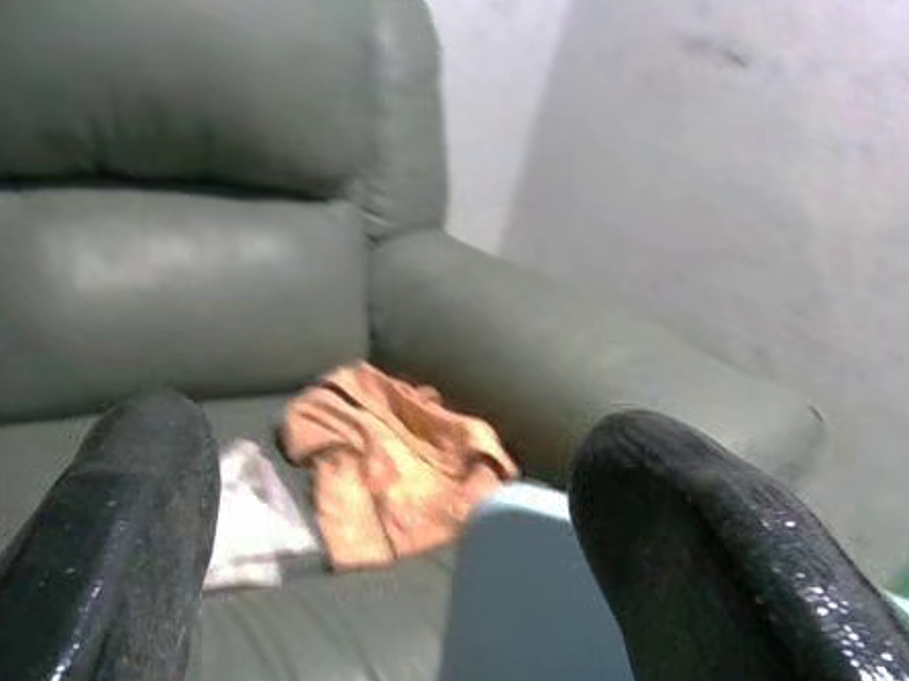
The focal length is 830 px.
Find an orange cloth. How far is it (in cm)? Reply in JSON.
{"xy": [394, 465], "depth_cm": 86.5}
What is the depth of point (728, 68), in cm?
124.4
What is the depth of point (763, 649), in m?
0.063
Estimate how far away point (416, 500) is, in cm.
83.8
